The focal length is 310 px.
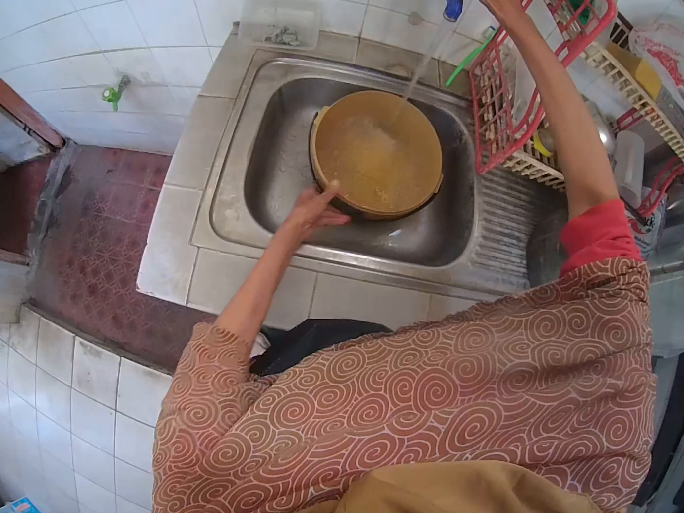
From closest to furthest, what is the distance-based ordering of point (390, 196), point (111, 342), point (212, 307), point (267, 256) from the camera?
point (267, 256) < point (212, 307) < point (390, 196) < point (111, 342)

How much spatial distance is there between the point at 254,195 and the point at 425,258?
14.39 inches

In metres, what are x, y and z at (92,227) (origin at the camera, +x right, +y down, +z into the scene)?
(-1.343, -0.134, 1.247)

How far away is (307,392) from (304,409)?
0.057 feet

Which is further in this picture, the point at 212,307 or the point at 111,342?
the point at 111,342

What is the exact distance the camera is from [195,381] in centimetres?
26.8

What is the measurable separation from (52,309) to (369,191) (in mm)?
1791

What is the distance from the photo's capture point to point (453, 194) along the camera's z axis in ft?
2.121

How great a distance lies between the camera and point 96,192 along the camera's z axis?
1.290m

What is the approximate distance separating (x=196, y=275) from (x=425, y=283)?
1.254 ft

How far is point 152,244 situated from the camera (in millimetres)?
447

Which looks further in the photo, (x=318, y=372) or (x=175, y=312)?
(x=175, y=312)

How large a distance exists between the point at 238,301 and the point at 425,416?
26.7 cm

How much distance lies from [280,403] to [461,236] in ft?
1.603

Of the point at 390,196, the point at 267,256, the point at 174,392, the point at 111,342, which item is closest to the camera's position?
the point at 174,392

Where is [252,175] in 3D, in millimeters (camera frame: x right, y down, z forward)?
(-164, -151, 535)

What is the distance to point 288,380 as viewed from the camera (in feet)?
0.892

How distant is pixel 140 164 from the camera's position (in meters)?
1.344

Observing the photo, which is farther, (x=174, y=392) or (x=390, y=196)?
(x=390, y=196)

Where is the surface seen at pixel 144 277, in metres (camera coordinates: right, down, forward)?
(-0.329, 0.041, 0.435)

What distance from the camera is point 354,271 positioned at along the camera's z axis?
496mm

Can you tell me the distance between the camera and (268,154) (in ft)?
1.945

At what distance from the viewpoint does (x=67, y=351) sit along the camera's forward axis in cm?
103.0
